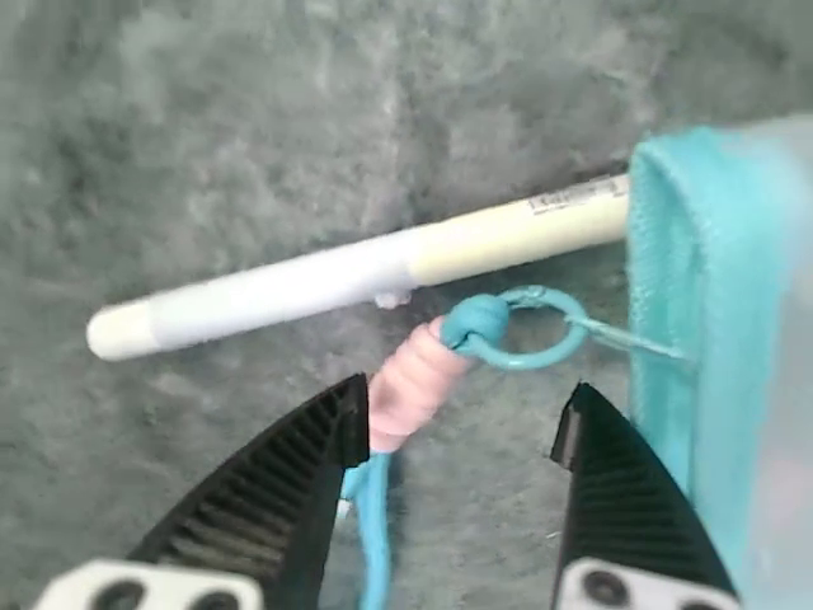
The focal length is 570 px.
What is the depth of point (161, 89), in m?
0.108
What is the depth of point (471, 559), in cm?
16.2
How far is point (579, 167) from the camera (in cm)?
11.2
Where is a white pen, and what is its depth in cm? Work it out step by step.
Pixel: (356, 273)
Opposite edges: (353, 243), (368, 301)
Size in pixels = √((368 − 353)² + (301 − 243)²) = 60 px
Real size ≈ 1.2 cm
Depth = focal length × real size ÷ size in pixels = 570 × 1.2 ÷ 60 = 11.4 cm
